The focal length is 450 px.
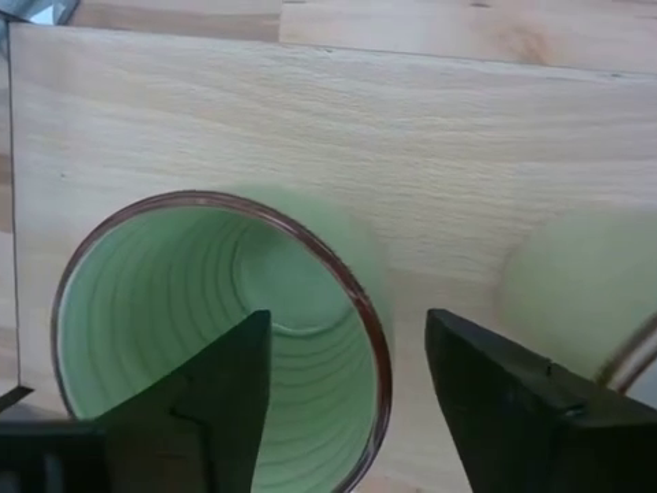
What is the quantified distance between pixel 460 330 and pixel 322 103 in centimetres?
13.0

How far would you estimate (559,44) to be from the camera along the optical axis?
0.302 meters

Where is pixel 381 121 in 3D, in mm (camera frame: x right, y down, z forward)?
(22, -53, 188)

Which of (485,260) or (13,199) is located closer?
(485,260)

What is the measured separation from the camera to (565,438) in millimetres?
57

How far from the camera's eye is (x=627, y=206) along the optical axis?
17.9 cm

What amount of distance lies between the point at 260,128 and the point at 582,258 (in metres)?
0.146

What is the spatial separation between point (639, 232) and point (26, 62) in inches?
11.24

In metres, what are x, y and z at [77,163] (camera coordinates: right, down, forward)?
(-0.125, -0.041, 0.215)

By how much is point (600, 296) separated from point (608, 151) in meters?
0.059

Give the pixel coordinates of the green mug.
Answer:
(210, 329)

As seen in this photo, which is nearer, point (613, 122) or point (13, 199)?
point (613, 122)

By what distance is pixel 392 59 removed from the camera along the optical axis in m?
0.183

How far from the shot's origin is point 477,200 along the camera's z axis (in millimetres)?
188

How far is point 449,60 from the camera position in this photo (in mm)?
180

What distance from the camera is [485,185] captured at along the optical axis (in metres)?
0.186

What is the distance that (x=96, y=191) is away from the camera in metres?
0.216
